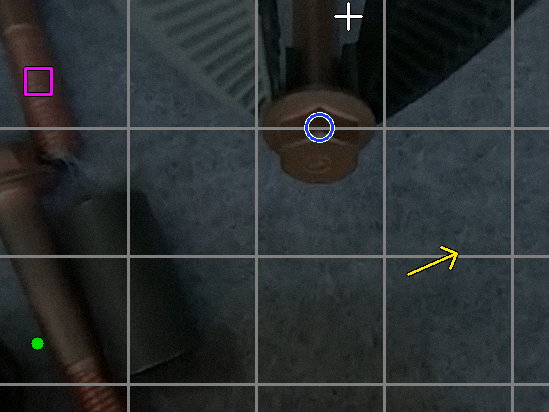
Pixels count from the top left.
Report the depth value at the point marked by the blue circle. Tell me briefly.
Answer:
The depth is 100 millimeters.
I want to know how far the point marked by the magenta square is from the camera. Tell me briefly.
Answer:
Roughly 125 millimeters from the viewpoint.
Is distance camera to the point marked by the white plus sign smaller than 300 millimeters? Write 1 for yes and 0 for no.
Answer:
1
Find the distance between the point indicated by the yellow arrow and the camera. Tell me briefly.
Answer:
Estimated at 126 millimeters.
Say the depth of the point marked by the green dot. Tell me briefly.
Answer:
About 123 millimeters.
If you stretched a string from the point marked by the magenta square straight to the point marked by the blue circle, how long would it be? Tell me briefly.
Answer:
Best guess: 63 millimeters.
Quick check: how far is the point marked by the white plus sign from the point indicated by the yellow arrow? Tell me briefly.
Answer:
Around 60 millimeters.
